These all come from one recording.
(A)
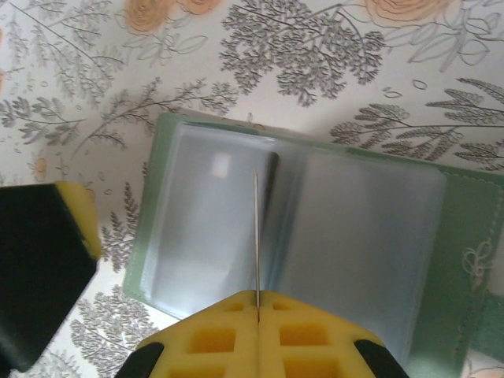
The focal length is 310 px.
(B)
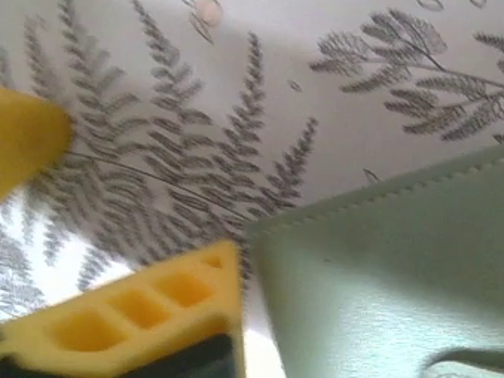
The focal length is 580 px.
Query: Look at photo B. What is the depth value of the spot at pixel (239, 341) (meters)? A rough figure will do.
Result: 0.11 metres.
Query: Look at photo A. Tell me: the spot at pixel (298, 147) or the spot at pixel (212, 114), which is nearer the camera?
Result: The spot at pixel (298, 147).
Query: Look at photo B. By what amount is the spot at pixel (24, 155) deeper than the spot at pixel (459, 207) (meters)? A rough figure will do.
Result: 0.08 metres.
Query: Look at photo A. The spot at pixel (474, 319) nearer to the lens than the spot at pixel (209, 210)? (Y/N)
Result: Y.
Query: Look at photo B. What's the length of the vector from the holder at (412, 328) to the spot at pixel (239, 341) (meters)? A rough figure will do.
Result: 0.04 metres.
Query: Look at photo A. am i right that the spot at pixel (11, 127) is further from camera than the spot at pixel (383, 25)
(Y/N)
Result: Y.
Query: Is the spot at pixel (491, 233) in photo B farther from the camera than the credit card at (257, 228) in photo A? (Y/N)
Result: N.
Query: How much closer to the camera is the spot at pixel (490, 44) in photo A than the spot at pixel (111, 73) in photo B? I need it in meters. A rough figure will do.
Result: 0.07 metres.
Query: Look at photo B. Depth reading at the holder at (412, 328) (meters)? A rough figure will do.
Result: 0.12 metres.
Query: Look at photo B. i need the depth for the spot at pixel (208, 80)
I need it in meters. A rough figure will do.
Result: 0.17 metres.
